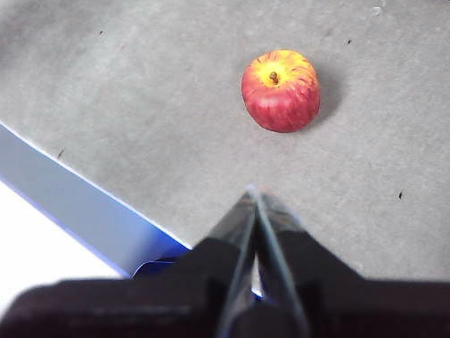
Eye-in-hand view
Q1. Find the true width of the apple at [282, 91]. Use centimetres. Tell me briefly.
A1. To fit around the apple at [282, 91], the fingers should spread 6.7 cm.

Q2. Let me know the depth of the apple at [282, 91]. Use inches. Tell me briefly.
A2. The range from the camera to the apple at [282, 91] is 13.3 in.

